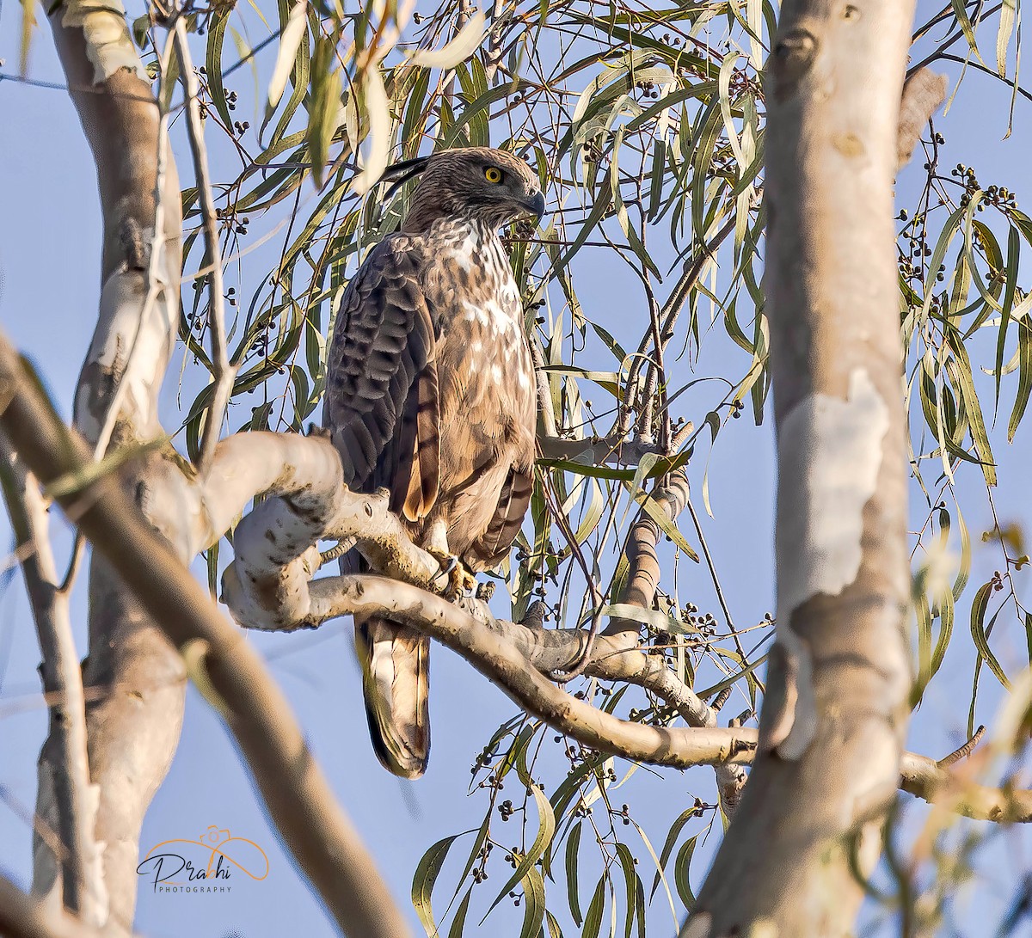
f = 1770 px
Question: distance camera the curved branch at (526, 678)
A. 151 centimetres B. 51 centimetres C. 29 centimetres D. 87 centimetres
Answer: A.

